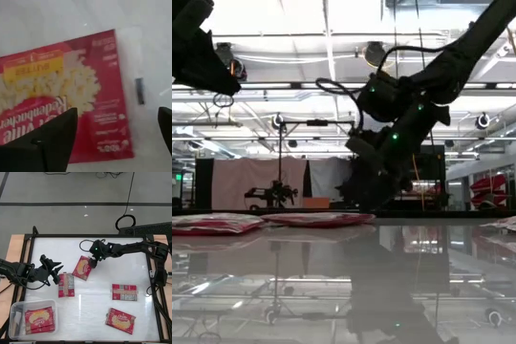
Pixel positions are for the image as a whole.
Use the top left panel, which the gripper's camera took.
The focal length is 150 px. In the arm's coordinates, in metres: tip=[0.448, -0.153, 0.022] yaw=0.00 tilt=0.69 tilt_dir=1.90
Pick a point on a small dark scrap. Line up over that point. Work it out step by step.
Small dark scrap: at (140, 91)
Spot straight below the gripper: (118, 113)
Offset right in the picture ≈ 0.017 m
Offset up in the picture ≈ 0.019 m
Picture right, in the arm's axes = (cos(yaw), sin(yaw)) = (cos(0.00), sin(0.00)) = (1.000, 0.000)
Picture up, in the arm's axes = (-sin(yaw), cos(yaw)) = (0.000, 1.000)
Move = offset right × picture right + offset up × picture up = 0.017 × (1.000, 0.000) + 0.019 × (0.000, 1.000) = (0.017, 0.019) m
Target = tip + move = (0.448, -0.153) + (0.017, 0.019) = (0.465, -0.134) m
Length of the move = √(0.017² + 0.019²) = 0.025 m
Lined up before moving (within 0.02 m)? 0.025 ≥ 0.02, so no
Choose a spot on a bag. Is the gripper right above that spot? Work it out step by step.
Bag: at (48, 91)
Spot straight below the gripper: (118, 113)
Offset right in the picture ≈ -0.057 m
Offset up in the picture ≈ 0.019 m
Picture right, in the arm's axes = (cos(yaw), sin(yaw)) = (cos(0.00), sin(0.00)) = (1.000, 0.000)
Picture up, in the arm's axes = (-sin(yaw), cos(yaw)) = (0.000, 1.000)
Move = offset right × picture right + offset up × picture up = -0.057 × (1.000, 0.000) + 0.019 × (0.000, 1.000) = (-0.057, 0.019) m
Target = tip + move = (0.448, -0.153) + (-0.057, 0.019) = (0.391, -0.134) m
Length of the move = √((-0.057)² + 0.019²) = 0.060 m
Lined up (within 0.02 m)? 0.060 ≥ 0.02, so no
